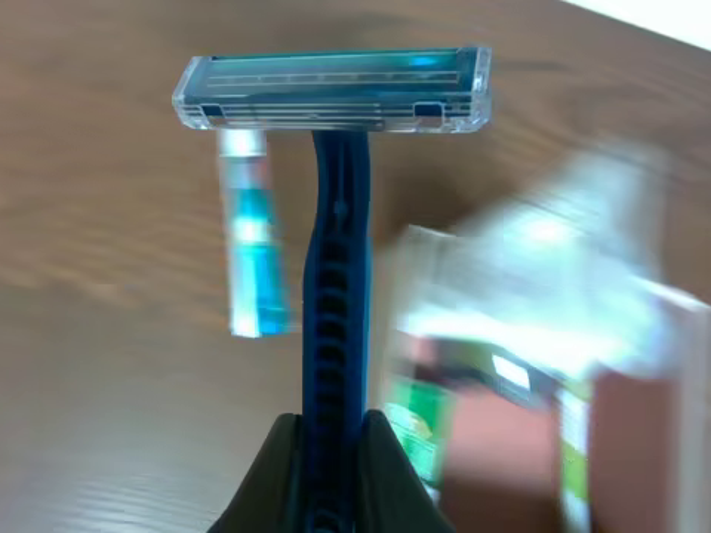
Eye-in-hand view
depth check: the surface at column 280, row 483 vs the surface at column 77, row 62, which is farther The surface at column 77, row 62
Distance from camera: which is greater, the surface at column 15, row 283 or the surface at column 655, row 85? The surface at column 655, row 85
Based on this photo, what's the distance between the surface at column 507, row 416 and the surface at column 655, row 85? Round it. 34 cm
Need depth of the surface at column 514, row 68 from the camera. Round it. 43 cm
